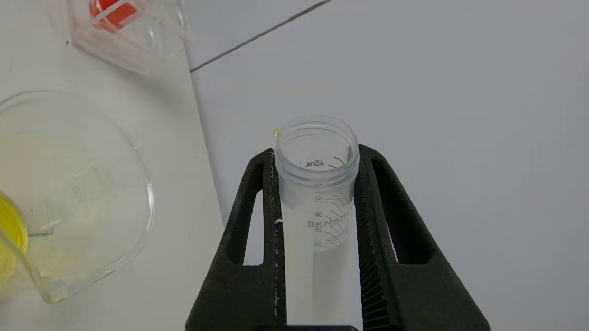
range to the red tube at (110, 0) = 10.9 in.
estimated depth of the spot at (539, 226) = 12.1 in.
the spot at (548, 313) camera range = 11.8 in.
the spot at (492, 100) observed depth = 13.1 in.
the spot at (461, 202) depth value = 13.1 in.
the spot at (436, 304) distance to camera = 3.7 in.
